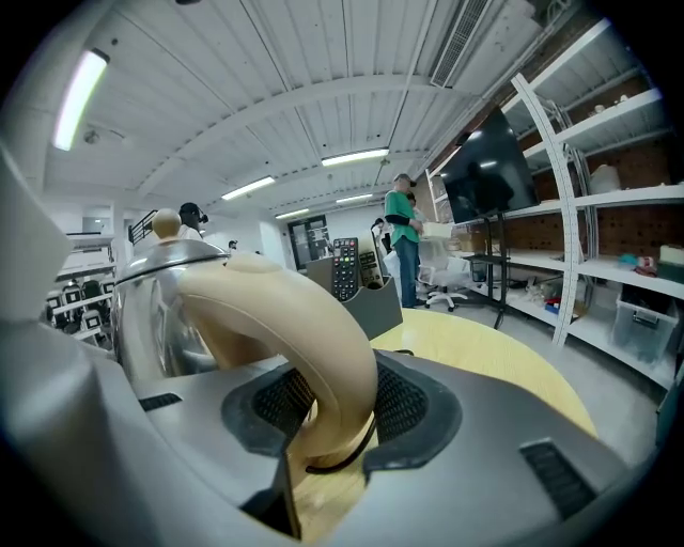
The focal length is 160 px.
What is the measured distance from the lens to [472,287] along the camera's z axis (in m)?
1.680

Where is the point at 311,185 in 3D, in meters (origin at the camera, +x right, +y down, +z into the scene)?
(-0.778, -2.391, 4.226)

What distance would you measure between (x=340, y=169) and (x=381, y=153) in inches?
52.22

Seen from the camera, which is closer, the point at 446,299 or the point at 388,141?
the point at 446,299

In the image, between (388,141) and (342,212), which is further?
(342,212)

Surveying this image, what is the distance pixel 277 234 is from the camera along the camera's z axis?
5.365 meters

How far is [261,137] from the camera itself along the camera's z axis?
1.965 metres

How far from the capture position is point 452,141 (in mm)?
2053

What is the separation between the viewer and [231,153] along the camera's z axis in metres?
2.074

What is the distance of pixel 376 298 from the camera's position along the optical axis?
30.3 centimetres

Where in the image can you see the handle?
[288,311]

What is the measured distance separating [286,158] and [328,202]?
2427mm

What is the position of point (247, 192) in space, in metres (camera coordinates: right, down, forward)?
(-2.121, -1.782, 3.234)

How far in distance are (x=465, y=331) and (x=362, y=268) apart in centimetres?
23.3

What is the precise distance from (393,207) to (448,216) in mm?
1343

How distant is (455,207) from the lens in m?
1.581

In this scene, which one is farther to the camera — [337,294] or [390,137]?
[390,137]

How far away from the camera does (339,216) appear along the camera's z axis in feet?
16.889
